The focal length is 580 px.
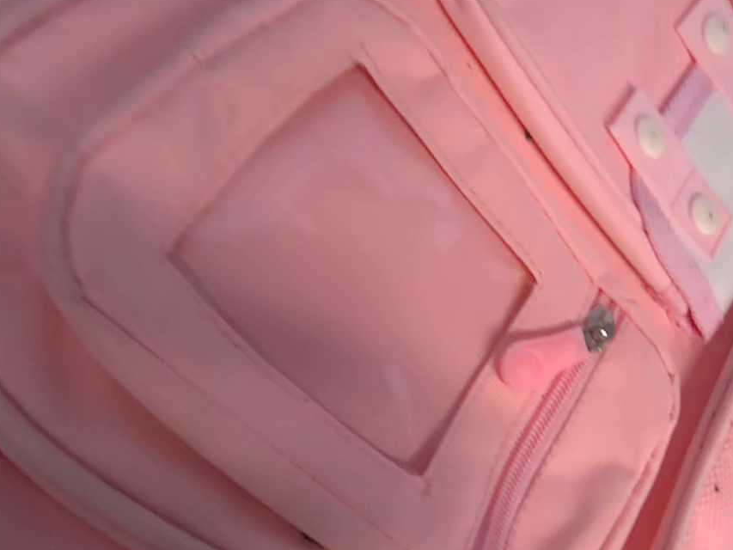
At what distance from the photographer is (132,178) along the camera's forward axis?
0.401 ft

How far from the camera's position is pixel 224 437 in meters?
0.121

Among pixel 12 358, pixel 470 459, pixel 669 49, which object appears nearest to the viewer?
pixel 12 358

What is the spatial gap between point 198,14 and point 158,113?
0.024m

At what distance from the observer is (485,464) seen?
0.460ft

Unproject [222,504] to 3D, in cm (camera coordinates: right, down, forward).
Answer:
(-2.8, 4.4, 12.4)

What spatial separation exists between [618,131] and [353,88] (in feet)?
0.264

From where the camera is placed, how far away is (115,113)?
0.122 meters

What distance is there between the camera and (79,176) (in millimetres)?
119

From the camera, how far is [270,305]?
0.131 m

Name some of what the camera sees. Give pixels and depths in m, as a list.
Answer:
- silver zipper slider [600,333]: 0.156 m

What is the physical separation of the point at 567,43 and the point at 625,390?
0.318 feet

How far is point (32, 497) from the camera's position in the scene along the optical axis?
0.125 m

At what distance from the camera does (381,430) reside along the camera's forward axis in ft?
0.440

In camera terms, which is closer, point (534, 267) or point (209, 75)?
point (209, 75)

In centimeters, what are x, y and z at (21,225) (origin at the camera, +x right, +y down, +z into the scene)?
(-5.8, -0.7, 12.1)

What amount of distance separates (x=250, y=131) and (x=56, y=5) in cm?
3.6

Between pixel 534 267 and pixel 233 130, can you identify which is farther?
pixel 534 267
